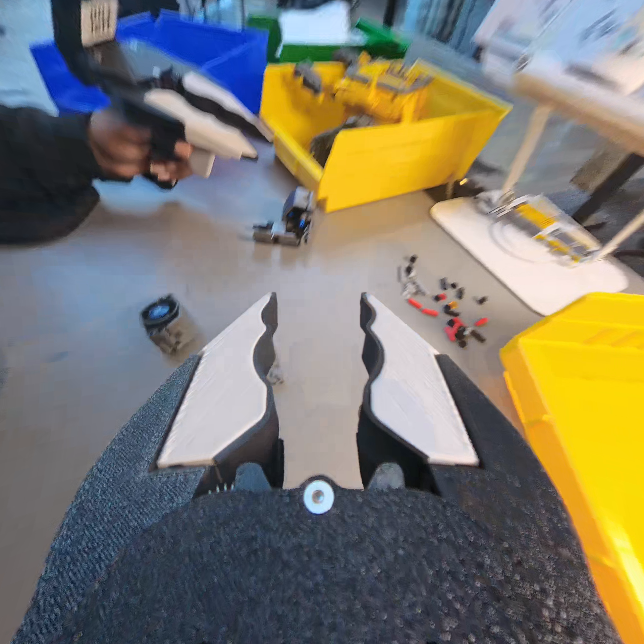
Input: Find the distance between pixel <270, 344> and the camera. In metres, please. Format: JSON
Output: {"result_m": 0.104}
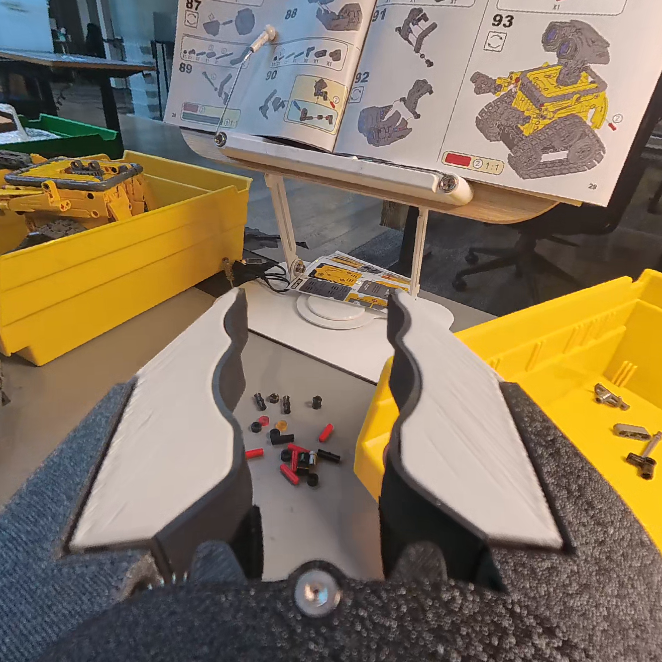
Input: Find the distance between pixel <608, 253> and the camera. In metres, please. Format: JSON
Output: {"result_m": 2.577}
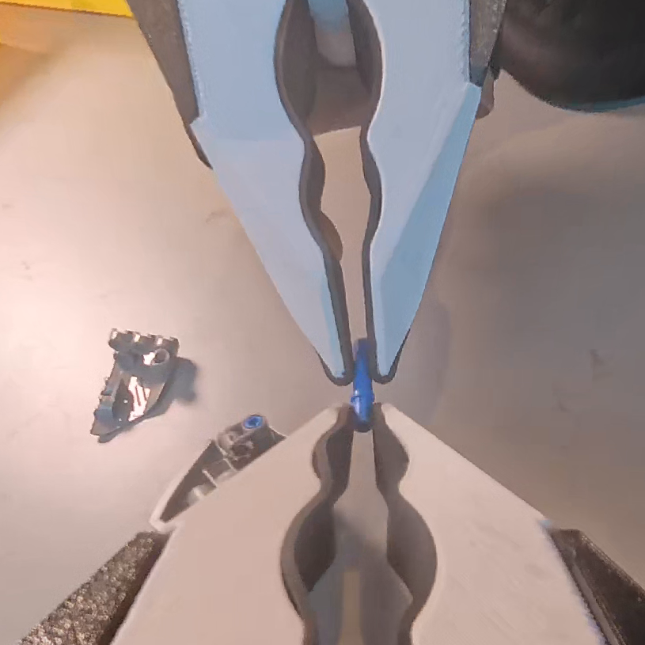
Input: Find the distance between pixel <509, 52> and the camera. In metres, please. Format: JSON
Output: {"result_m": 0.322}
